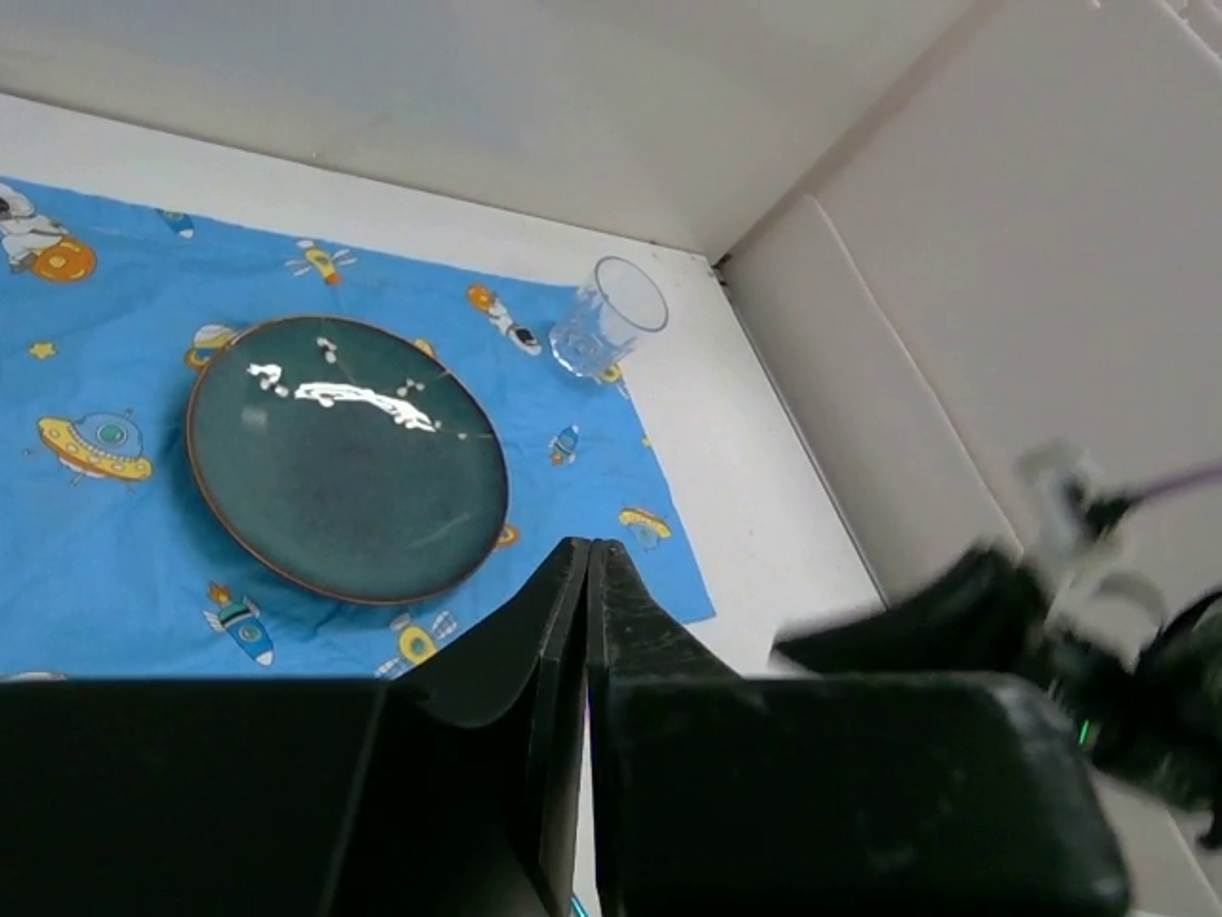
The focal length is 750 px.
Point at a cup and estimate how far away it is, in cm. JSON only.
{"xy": [617, 310], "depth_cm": 65.4}
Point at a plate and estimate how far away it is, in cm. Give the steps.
Position in the image: (346, 457)
Edge pixels: (196, 384), (500, 536)
Span in the image = sqrt((500 - 196)^2 + (536 - 384)^2) = 340 px
Real span ≈ 21.3 cm
Distance = focal length * real span / span in the image = 750 * 21.3 / 340 = 47.0 cm
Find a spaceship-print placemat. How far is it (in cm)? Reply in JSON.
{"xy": [125, 581], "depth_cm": 38.9}
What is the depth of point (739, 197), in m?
0.926
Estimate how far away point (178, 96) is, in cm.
53.4
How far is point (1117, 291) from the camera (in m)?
0.737
